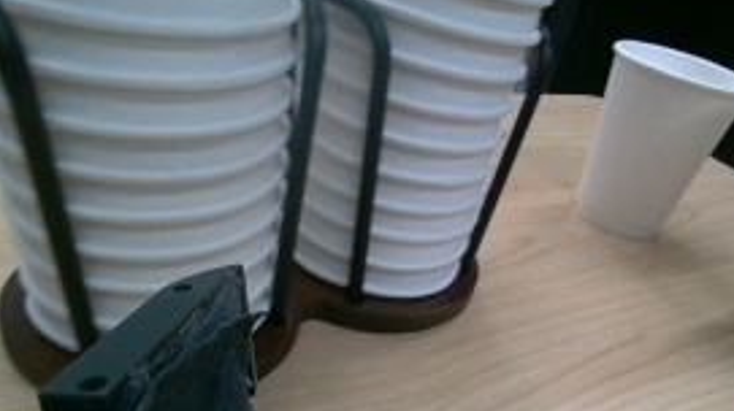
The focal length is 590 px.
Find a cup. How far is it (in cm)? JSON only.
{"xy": [675, 95], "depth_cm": 33.4}
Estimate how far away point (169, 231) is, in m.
0.170
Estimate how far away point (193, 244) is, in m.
0.177
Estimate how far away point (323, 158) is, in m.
0.231
